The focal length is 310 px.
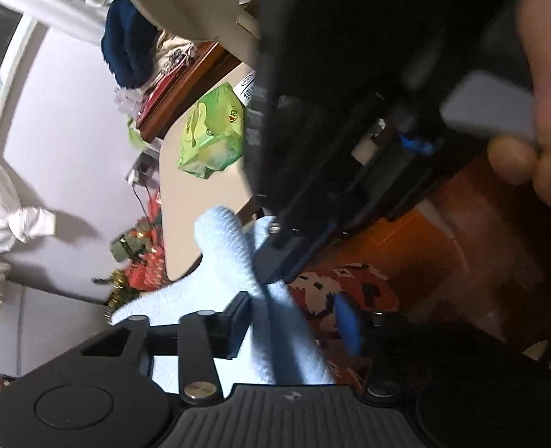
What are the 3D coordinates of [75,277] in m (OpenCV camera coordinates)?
(-1.206, 0.316, 1.583)

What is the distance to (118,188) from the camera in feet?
4.284

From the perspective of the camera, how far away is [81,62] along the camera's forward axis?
0.838 metres

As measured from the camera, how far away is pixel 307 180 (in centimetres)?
11.9

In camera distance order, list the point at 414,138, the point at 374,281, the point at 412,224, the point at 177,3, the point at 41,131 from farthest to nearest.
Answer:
the point at 41,131, the point at 412,224, the point at 374,281, the point at 177,3, the point at 414,138

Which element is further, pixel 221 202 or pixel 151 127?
pixel 151 127

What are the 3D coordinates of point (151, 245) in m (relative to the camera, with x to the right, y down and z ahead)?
(-0.560, 0.095, 1.337)

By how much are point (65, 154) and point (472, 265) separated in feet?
4.883

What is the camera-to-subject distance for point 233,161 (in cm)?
50.1

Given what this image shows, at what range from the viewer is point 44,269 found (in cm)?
143.7

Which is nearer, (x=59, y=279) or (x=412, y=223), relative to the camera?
(x=412, y=223)

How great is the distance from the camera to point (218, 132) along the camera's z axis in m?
0.467

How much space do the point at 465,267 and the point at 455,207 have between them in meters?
0.162

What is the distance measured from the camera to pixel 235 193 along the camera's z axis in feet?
1.564

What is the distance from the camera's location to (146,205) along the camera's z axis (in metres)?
1.390

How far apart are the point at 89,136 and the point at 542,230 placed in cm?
153.9

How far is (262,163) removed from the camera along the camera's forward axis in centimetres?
10.8

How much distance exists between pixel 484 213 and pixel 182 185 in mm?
724

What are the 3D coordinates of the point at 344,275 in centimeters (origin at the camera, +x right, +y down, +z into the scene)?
(9.1, 6.9, 40.4)

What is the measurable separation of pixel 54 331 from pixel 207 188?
59.40 inches

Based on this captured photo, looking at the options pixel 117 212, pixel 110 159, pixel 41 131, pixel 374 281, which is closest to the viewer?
pixel 374 281

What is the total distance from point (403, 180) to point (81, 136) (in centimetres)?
129.4

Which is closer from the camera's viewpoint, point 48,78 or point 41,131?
point 48,78
